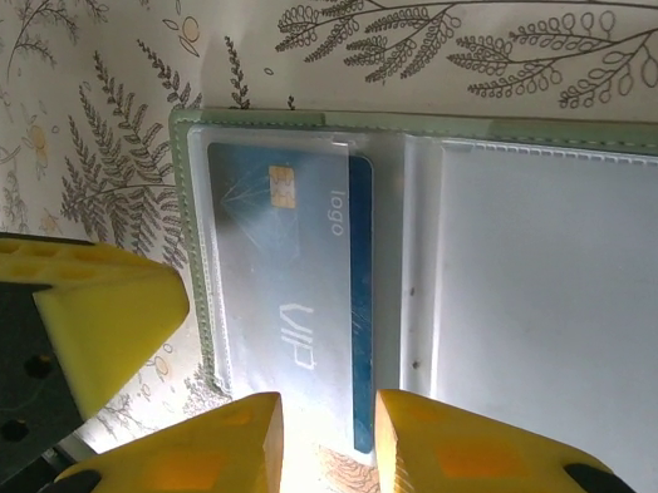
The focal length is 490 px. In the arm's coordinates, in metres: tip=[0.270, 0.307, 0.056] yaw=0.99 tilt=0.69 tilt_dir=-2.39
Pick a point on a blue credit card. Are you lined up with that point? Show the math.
Blue credit card: pixel (276, 304)
Where the gripper would land, going straight down: (417, 340)
Offset right in the image ≈ -0.044 m
Offset up in the image ≈ -0.001 m
Image right, in the arm's axes = (cos(yaw), sin(yaw)) = (cos(0.99), sin(0.99)) = (0.549, 0.836)
Image up, in the arm's axes = (-sin(yaw), cos(yaw)) = (-0.836, 0.549)
Move = offset right * image right + offset up * image up = -0.044 * (0.549, 0.836) + (-0.001) * (-0.836, 0.549) = (-0.023, -0.037) m
Target = tip + move = (0.270, 0.307) + (-0.023, -0.037) = (0.247, 0.270) m
Distance to move = sqrt((-0.023)^2 + (-0.037)^2) = 0.044 m
Lined up (within 0.02 m)? 0.044 >= 0.02, so no
